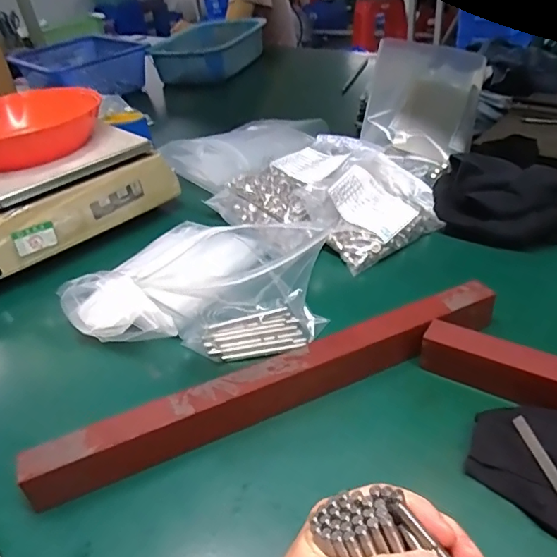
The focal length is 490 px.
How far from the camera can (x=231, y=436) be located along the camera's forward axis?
38.0cm

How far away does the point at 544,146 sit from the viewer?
0.687 meters

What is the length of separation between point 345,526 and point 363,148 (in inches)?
19.50

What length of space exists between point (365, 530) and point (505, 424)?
159 millimetres

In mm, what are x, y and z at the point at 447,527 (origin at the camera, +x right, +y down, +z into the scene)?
(81, 119, 235)

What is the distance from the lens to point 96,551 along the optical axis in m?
0.325

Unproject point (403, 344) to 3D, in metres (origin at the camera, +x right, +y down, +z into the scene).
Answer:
(0.107, 0.056, 0.419)

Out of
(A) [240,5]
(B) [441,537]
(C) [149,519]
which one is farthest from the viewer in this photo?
(A) [240,5]

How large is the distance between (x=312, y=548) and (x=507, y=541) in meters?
0.150

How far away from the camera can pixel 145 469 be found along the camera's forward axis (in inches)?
14.50

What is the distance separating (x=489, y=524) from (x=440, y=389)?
3.94 inches

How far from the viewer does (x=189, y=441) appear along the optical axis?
0.371m

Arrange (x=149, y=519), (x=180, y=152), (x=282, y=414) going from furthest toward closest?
(x=180, y=152) > (x=282, y=414) > (x=149, y=519)

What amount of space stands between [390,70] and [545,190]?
28.7cm

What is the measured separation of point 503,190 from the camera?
52.9 centimetres

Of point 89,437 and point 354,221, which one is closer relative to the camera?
point 89,437

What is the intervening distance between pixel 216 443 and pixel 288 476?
0.061 meters

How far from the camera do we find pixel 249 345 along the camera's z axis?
45.8cm

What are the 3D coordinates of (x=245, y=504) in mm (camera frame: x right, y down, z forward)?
(-23, 156, 340)

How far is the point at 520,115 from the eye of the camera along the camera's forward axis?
0.792 m

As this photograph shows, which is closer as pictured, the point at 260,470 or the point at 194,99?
the point at 260,470

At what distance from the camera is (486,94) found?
2.694 feet

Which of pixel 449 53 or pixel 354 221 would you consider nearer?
pixel 354 221
